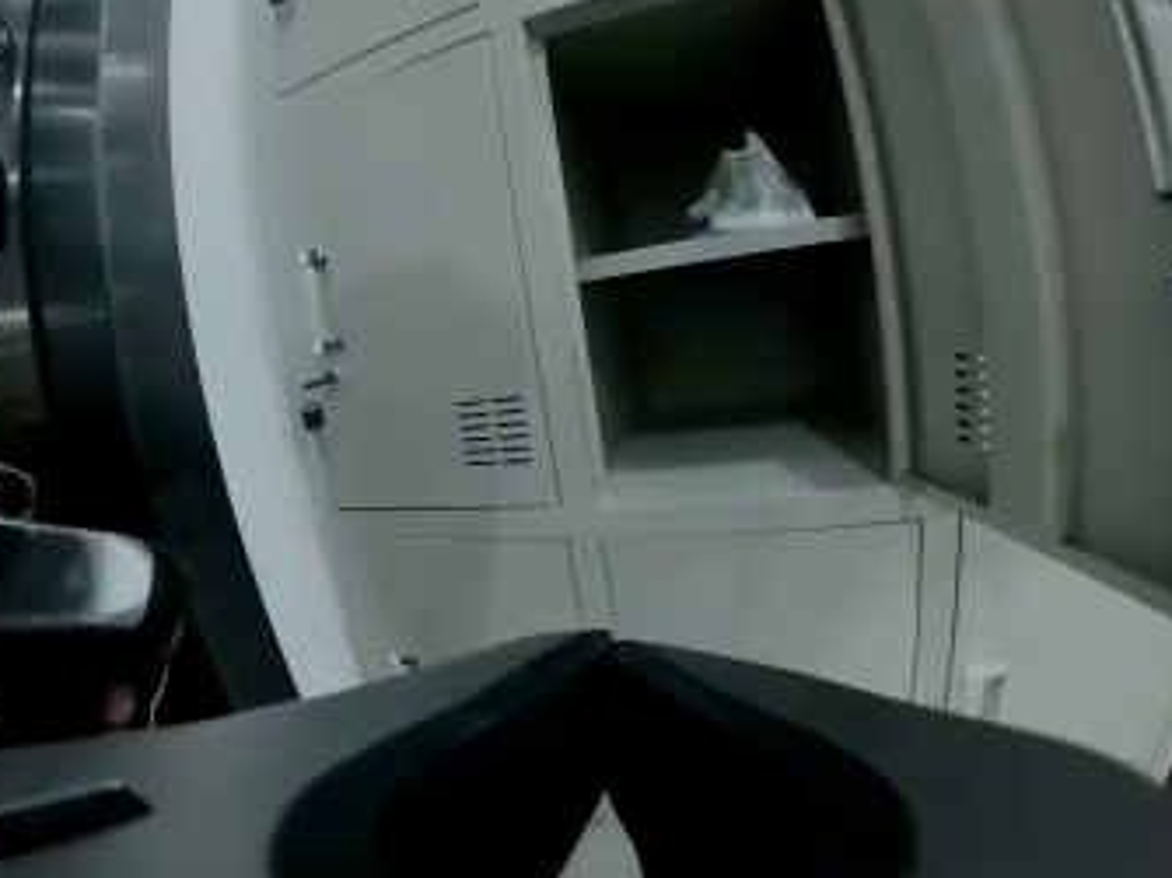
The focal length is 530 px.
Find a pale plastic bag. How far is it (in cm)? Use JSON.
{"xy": [746, 194], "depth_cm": 45.0}
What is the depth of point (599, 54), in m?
0.49
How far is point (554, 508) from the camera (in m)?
0.46
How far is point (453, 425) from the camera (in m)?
0.48
